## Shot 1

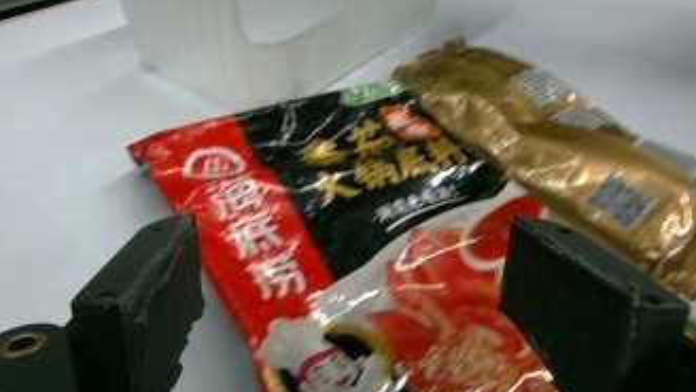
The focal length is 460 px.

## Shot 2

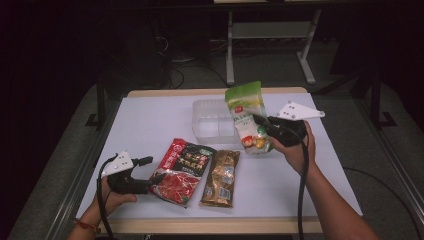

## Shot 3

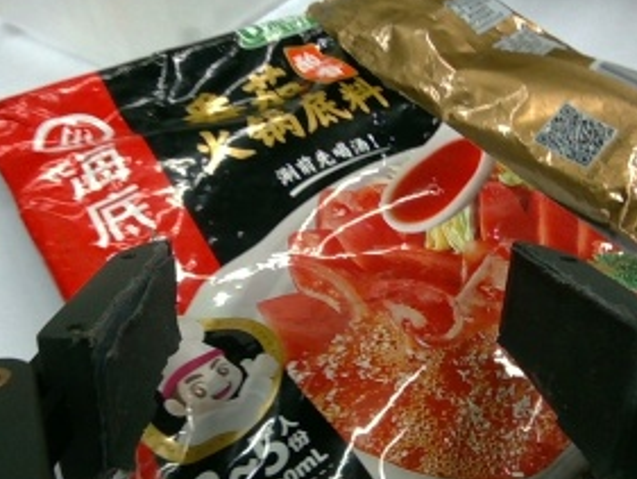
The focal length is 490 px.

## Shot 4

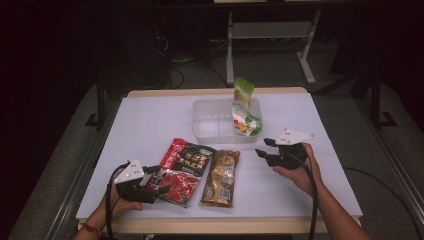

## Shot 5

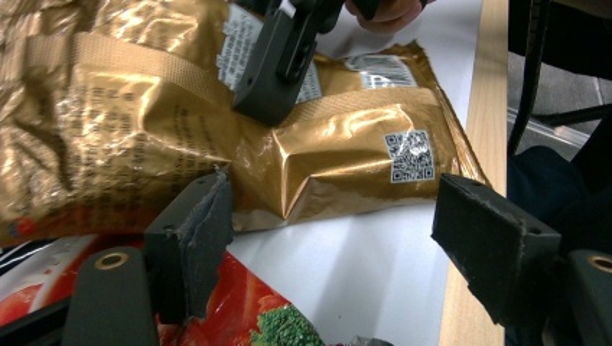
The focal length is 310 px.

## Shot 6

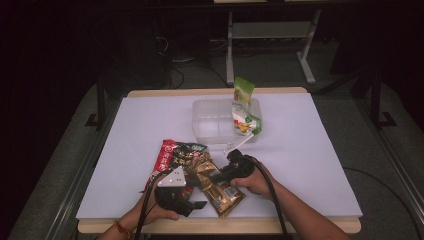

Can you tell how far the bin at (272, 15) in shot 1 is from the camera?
about 33.0 centimetres
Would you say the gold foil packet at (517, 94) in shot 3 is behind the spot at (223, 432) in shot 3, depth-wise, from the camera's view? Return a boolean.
true
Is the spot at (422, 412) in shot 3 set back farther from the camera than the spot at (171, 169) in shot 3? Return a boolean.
false
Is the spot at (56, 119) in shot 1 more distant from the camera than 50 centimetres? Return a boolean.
false
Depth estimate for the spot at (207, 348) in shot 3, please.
about 12.0 centimetres
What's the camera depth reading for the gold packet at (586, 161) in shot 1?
about 22.7 centimetres
